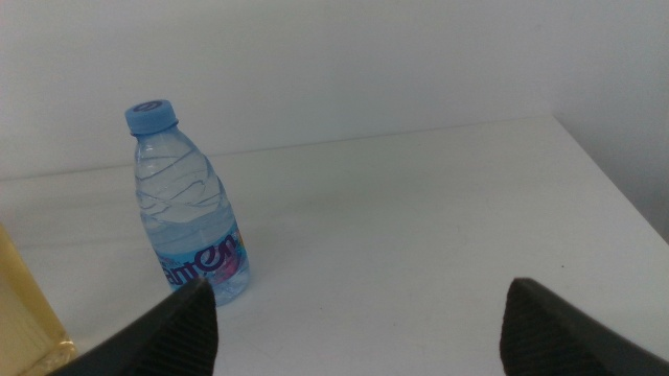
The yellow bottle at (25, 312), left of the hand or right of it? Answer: left
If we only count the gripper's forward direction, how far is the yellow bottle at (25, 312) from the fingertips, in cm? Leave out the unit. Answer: 17.3
